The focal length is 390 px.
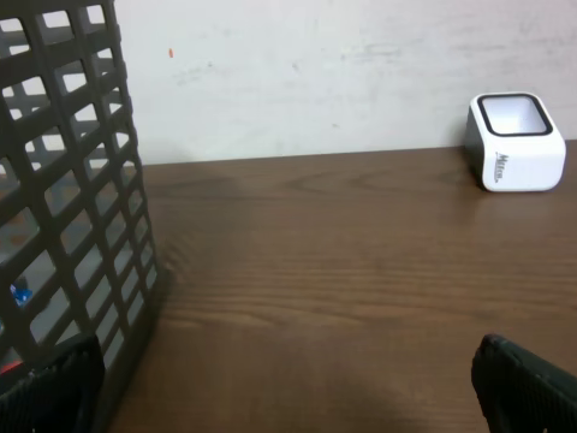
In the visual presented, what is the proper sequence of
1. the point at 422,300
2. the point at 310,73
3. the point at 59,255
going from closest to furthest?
the point at 59,255
the point at 422,300
the point at 310,73

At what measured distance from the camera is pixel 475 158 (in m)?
0.500

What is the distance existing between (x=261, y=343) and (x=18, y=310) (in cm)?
18.1

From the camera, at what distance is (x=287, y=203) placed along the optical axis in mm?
485

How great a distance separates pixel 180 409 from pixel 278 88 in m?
0.439

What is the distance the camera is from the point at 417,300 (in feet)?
1.082

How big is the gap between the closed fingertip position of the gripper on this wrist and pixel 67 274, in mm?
145

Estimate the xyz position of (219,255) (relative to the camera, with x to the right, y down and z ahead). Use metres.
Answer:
(-0.072, 0.040, 0.405)

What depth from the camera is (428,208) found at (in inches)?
17.68

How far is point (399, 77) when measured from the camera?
21.52 inches

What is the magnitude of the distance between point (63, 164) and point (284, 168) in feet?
1.317

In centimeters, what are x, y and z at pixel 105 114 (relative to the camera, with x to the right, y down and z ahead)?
(-10.7, -5.9, 22.7)

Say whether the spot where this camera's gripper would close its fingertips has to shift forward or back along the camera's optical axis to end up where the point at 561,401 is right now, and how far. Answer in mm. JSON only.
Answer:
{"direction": "back", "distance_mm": 29}

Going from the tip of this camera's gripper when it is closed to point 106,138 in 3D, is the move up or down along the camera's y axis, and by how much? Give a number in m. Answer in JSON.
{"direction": "up", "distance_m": 0.080}

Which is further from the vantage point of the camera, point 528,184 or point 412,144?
point 412,144

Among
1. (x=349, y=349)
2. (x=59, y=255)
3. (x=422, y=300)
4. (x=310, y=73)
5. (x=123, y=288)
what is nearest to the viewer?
(x=59, y=255)

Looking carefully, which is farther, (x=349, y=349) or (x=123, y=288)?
(x=349, y=349)

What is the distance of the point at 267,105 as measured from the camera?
57.4 cm

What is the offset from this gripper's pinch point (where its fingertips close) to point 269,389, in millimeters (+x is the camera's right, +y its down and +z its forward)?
(-12, 85, 174)

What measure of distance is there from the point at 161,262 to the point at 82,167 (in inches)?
8.39

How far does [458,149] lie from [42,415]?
1.985 feet

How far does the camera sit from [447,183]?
0.498m

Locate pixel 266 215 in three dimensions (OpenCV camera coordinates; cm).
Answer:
(-2.7, -0.1, 46.4)

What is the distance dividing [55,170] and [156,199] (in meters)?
0.347

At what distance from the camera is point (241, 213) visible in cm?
47.4

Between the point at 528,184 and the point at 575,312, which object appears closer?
the point at 575,312

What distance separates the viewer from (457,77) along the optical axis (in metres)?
0.544
